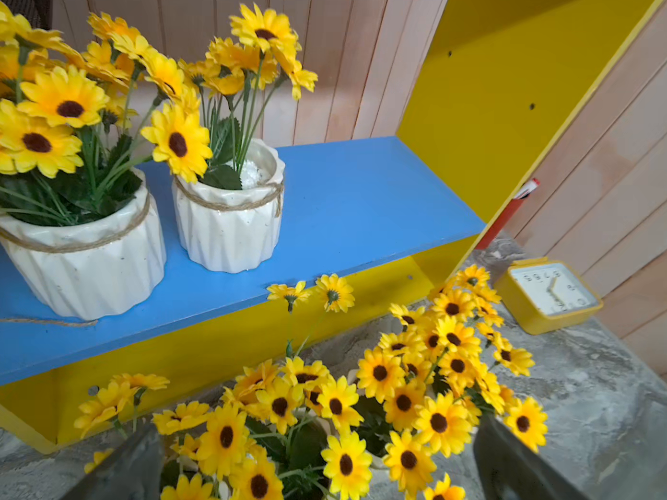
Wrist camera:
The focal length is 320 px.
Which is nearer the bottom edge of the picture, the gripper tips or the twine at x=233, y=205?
the gripper tips
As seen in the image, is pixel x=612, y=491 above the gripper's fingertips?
no
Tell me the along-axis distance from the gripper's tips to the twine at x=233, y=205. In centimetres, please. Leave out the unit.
16.0
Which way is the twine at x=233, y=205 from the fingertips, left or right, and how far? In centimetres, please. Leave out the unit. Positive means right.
-6.1
